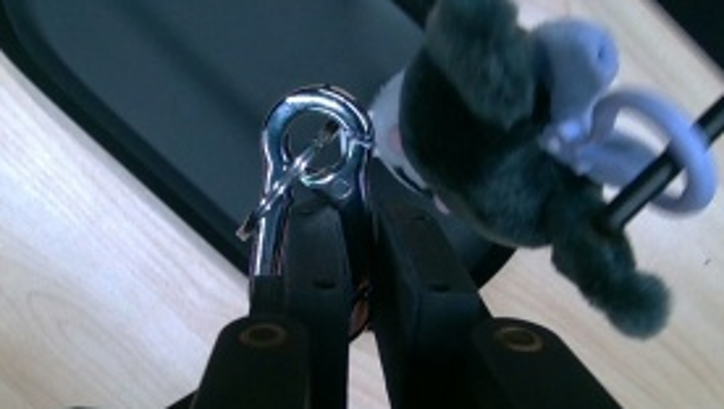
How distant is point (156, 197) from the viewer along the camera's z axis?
279mm

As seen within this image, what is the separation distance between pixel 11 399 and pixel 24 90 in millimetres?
162

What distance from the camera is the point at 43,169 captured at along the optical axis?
0.274 m

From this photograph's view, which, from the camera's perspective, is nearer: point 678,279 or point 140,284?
point 140,284

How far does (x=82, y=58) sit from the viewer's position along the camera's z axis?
0.888ft

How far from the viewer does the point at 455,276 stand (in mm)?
83

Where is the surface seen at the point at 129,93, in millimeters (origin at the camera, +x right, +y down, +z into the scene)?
(-115, -55, 274)

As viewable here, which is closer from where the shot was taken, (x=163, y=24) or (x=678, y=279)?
(x=163, y=24)

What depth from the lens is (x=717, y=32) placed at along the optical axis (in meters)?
0.102

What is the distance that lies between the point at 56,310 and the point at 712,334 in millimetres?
340

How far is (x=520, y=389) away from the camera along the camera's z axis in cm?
6.4

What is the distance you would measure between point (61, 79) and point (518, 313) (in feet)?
0.847

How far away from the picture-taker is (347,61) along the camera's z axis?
0.280m

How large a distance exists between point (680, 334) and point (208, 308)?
0.245 meters

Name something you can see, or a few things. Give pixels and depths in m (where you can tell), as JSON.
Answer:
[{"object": "fuzzy grey plush keychain", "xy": [515, 161]}, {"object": "black oval metal tray", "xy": [148, 32], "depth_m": 0.272}]

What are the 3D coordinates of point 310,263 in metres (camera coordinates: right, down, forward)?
(-0.008, 0.009, 0.087)

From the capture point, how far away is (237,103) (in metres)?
0.278
